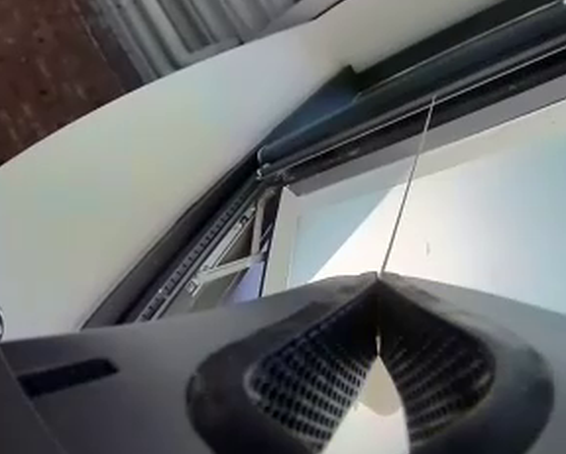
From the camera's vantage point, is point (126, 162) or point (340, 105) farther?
point (340, 105)

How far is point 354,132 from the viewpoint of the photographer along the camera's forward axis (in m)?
0.477

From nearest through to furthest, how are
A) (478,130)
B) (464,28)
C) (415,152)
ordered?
(478,130)
(415,152)
(464,28)

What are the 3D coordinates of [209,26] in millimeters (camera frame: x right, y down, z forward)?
(-529, -1166, 1602)

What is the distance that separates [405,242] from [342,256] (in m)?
0.121

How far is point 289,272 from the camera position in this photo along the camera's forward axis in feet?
2.007

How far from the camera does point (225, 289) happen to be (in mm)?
559

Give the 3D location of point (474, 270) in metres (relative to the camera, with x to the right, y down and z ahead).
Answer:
(0.238, 0.070, 0.343)

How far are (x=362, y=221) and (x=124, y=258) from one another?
1.312ft

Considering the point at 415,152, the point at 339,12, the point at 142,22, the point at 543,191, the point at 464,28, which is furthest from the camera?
the point at 142,22

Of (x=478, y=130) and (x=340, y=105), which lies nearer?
(x=478, y=130)

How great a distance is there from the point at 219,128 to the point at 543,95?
2.112 ft

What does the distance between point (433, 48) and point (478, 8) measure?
0.759ft

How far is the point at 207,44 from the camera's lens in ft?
5.564

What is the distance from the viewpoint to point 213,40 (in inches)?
65.20

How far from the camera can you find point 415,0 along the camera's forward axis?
30.84 inches

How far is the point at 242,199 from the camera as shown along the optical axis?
0.590 meters

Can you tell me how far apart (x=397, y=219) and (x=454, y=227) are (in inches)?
3.85

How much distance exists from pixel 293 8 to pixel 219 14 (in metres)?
0.645

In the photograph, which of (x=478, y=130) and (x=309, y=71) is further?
(x=309, y=71)

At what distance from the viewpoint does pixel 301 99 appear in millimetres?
886

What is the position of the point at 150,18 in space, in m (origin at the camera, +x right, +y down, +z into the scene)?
(-0.768, -0.995, 1.325)

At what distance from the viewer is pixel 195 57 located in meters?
1.403
